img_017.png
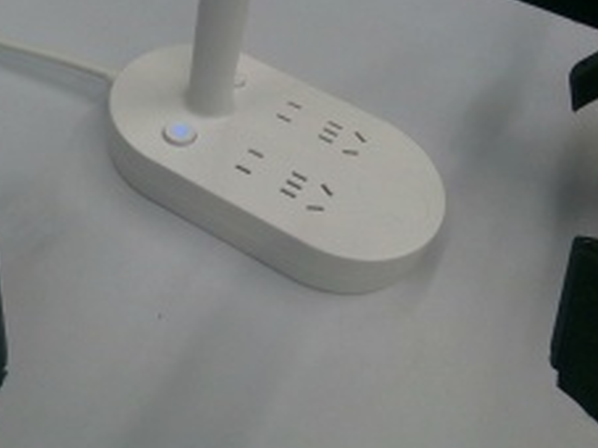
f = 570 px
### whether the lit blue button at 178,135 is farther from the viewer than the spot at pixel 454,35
No.

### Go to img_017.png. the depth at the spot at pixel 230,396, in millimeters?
~237 millimetres.

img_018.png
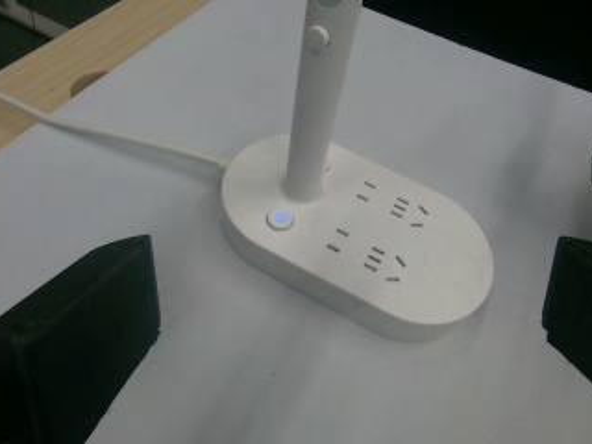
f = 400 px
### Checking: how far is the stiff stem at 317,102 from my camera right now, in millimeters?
~189 millimetres.

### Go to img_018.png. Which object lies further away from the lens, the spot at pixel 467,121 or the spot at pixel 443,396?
The spot at pixel 467,121.

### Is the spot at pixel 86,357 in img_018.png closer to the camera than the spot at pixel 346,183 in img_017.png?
Yes.

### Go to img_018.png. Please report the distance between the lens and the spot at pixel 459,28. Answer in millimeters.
~466 millimetres.

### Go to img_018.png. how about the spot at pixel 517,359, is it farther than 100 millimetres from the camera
Yes.

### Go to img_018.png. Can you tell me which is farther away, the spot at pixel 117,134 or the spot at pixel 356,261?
The spot at pixel 117,134.

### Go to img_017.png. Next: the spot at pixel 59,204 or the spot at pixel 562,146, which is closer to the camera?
The spot at pixel 59,204.

